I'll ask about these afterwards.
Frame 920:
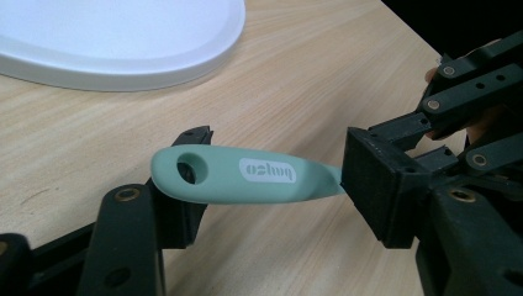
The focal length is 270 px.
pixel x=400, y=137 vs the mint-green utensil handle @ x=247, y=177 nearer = the mint-green utensil handle @ x=247, y=177
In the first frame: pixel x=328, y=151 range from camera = 18.7 centimeters
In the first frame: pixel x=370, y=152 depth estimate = 8.5 centimeters
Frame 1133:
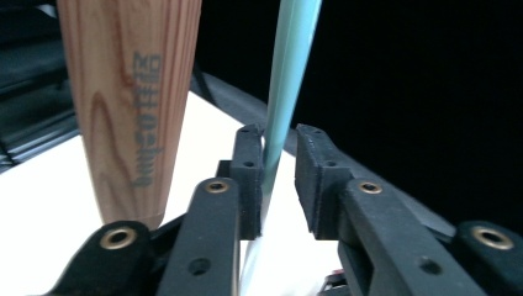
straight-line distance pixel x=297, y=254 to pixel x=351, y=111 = 71.4 centimeters
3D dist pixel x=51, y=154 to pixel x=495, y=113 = 112.7 centimeters
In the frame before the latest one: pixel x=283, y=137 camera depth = 17.4 centimeters
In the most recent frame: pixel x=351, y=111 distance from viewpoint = 101.3 centimeters
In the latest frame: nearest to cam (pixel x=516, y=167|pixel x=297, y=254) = pixel x=297, y=254
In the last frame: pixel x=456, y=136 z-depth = 88.8 centimeters
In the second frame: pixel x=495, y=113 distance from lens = 80.8 centimeters
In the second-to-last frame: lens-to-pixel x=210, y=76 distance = 17.2 centimeters
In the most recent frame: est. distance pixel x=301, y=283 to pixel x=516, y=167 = 87.8 centimeters
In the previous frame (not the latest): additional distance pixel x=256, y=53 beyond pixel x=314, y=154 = 2.9 centimeters
